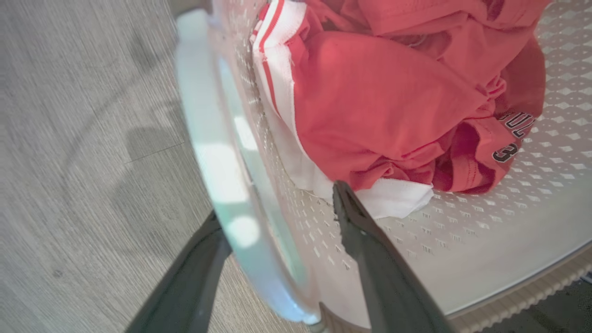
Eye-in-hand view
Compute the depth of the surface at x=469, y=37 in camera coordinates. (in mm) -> I'd estimate 152 mm.
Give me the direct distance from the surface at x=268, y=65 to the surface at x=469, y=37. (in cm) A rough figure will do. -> Looks like 14 cm.
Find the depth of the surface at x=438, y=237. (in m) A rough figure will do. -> 0.18 m, roughly.
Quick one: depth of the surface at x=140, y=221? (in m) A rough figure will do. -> The depth is 0.23 m.
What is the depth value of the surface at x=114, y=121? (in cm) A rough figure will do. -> Close to 20 cm.
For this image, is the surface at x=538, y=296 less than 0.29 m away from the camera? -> Yes.
